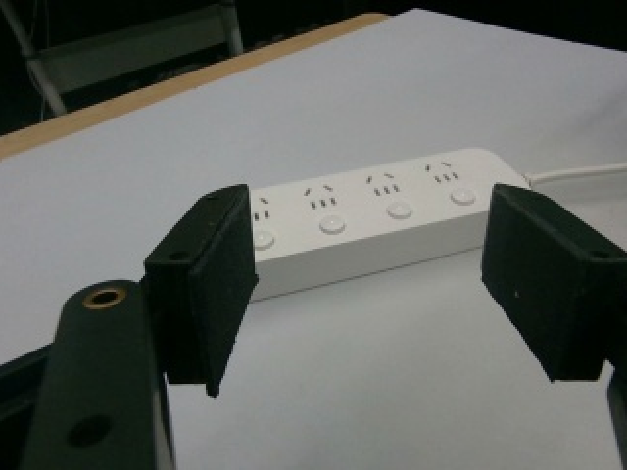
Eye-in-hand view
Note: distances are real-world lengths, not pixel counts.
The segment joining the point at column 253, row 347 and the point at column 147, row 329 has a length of 170 millimeters.
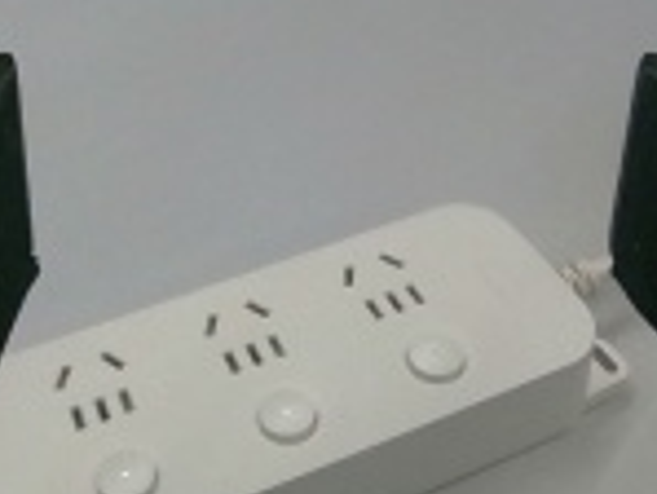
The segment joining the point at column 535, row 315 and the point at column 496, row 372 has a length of 23 millimeters.
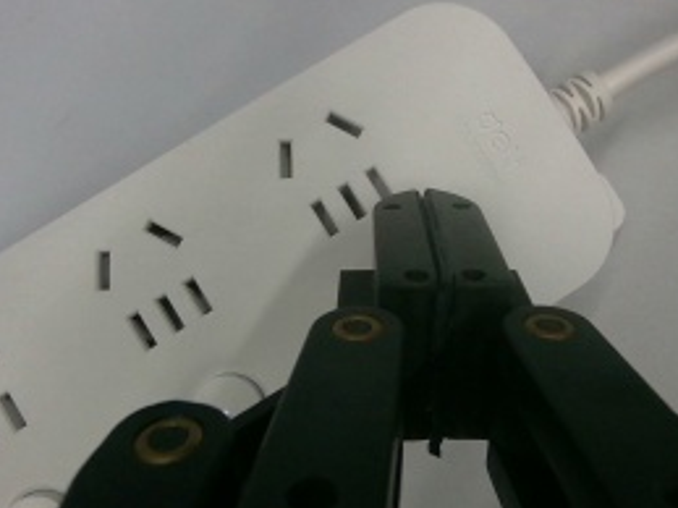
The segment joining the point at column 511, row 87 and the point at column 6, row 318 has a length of 112 millimeters.
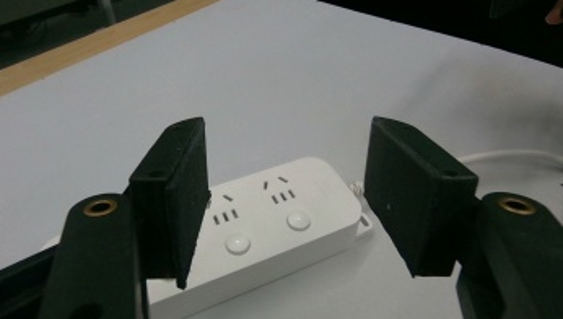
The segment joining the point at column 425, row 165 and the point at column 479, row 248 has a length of 21 millimeters.
